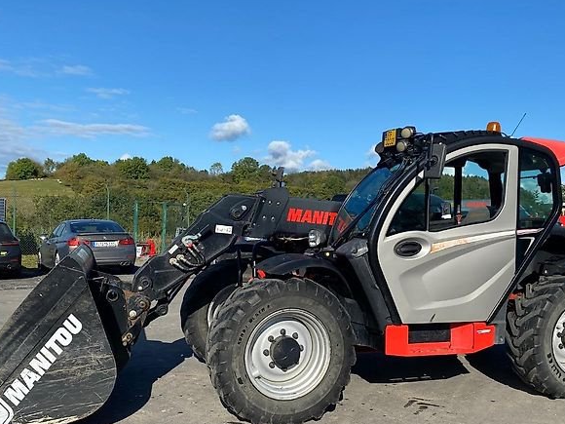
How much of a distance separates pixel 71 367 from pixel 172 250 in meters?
1.41

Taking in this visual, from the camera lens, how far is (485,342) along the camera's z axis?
522 centimetres

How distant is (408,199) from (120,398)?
122 inches

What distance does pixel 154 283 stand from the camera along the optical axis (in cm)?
513

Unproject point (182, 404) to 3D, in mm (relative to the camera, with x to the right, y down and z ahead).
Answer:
(-863, 1673, 5154)

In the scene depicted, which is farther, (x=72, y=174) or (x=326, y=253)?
(x=72, y=174)

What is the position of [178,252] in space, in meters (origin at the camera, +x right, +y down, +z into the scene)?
(-0.91, 0.36, 5.26)

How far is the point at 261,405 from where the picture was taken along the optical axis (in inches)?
177

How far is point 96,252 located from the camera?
1544 centimetres

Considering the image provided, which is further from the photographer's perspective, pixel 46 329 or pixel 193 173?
pixel 193 173

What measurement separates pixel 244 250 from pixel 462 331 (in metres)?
2.25

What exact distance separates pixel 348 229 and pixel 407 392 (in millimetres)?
1656

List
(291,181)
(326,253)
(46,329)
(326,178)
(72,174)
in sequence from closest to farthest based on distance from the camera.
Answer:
1. (46,329)
2. (326,253)
3. (291,181)
4. (326,178)
5. (72,174)

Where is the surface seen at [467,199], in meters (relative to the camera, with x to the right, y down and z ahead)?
(1.74, -0.12, 5.49)

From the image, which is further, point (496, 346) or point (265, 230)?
point (496, 346)

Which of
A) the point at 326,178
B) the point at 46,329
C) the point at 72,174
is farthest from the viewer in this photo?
the point at 72,174

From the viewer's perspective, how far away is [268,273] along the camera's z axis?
189 inches

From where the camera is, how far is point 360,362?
6550 mm

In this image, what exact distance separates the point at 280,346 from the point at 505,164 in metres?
2.66

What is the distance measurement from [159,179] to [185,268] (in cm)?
3821

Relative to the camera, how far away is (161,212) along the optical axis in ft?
79.0

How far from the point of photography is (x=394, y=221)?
4.98 meters

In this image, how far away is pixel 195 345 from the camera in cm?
612
